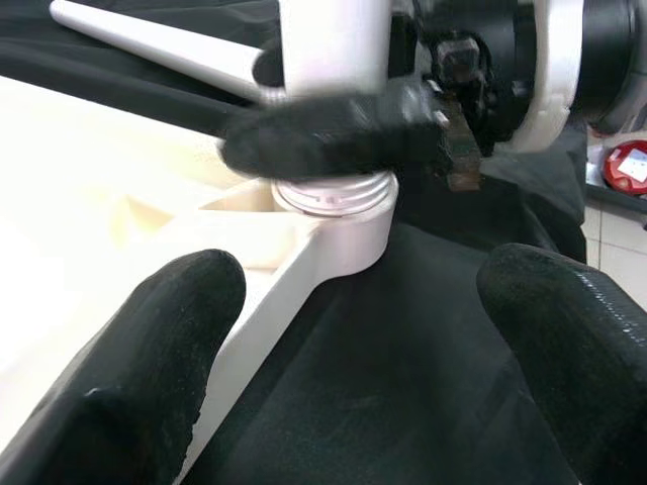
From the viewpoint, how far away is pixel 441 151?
0.123m

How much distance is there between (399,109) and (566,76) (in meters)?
0.051

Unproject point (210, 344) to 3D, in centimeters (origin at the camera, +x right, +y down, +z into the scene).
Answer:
(-2.2, 2.0, 7.8)

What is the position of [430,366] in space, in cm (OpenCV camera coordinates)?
(3.8, 4.6, 15.0)

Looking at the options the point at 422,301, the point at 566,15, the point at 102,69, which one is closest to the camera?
the point at 566,15

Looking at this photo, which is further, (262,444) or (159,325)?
(262,444)

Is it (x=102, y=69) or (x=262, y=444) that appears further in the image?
(x=102, y=69)

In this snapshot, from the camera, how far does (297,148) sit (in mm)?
122

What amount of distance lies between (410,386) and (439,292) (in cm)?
4.8

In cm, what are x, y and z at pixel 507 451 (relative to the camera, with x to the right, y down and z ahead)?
(5.7, 6.7, 12.9)

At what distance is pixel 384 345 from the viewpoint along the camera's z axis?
15.8 centimetres

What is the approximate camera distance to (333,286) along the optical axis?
0.598 feet

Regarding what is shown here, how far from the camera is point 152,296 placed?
7.1 centimetres

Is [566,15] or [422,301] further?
[422,301]

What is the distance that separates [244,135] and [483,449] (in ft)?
0.413

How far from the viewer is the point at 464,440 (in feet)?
0.433

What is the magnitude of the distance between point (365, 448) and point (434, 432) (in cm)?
2.3

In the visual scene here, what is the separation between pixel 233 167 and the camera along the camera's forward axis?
14.4 centimetres

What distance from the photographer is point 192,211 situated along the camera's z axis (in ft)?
0.583

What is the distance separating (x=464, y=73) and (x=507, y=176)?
0.408 ft

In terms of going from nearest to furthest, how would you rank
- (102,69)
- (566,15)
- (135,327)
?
1. (135,327)
2. (566,15)
3. (102,69)

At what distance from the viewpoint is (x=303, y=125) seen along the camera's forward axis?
12.0 centimetres

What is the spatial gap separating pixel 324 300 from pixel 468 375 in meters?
0.064
